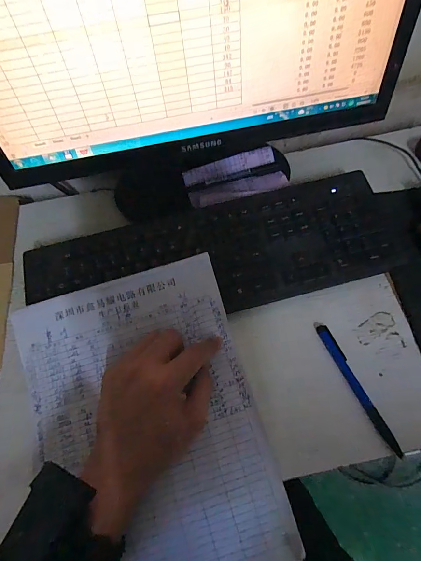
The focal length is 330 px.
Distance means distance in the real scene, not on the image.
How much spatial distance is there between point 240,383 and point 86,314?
0.176 metres

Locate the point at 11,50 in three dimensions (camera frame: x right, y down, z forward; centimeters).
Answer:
(-16.8, -19.5, 27.7)

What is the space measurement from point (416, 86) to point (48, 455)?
722 millimetres

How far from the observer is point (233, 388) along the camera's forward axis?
0.328 metres

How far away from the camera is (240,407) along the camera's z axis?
319 millimetres

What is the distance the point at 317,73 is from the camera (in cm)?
33.7

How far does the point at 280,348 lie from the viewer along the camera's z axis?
0.350m

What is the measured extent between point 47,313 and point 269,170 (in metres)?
0.332

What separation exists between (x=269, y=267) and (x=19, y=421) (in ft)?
0.998

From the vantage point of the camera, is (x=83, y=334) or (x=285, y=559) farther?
(x=83, y=334)

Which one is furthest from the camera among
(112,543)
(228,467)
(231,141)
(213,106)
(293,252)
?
(231,141)

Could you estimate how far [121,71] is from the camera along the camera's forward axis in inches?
11.92

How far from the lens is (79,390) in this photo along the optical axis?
0.337m

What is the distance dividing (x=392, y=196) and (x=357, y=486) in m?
0.850

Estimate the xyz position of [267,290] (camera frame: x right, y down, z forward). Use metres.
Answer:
(0.063, 0.011, 0.362)

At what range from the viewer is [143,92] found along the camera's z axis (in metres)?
0.320

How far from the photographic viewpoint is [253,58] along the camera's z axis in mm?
316

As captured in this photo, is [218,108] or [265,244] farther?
[265,244]

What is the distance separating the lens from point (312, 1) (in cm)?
28.9

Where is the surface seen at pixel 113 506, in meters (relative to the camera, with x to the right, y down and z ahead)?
(-0.074, 0.172, 0.249)

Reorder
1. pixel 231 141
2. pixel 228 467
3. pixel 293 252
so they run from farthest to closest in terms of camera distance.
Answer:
pixel 231 141, pixel 293 252, pixel 228 467

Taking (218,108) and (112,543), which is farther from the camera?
(218,108)

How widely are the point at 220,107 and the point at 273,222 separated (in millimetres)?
139
